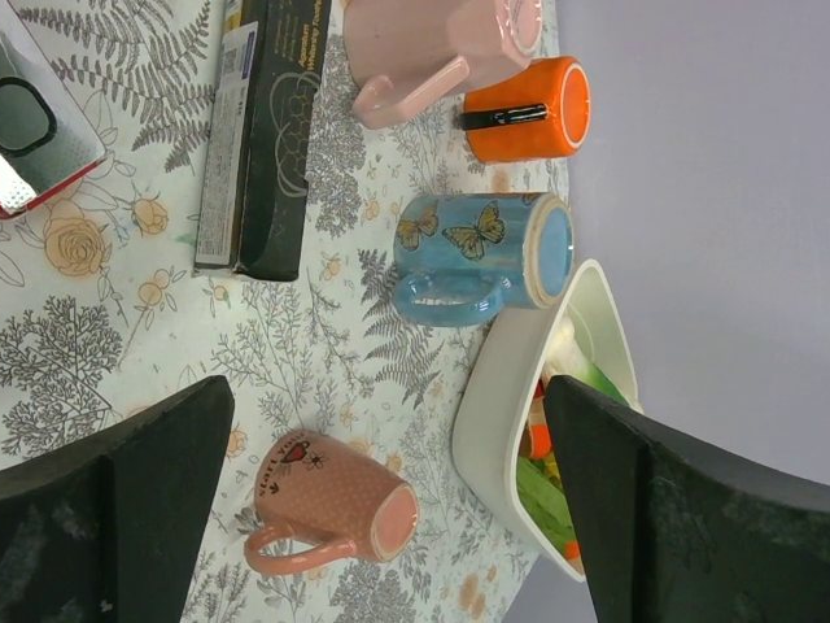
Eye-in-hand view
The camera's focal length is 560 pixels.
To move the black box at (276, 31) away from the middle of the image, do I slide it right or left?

Left.

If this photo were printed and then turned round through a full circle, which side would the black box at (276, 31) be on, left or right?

Left.

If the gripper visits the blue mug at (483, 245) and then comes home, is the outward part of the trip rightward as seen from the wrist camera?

Yes.

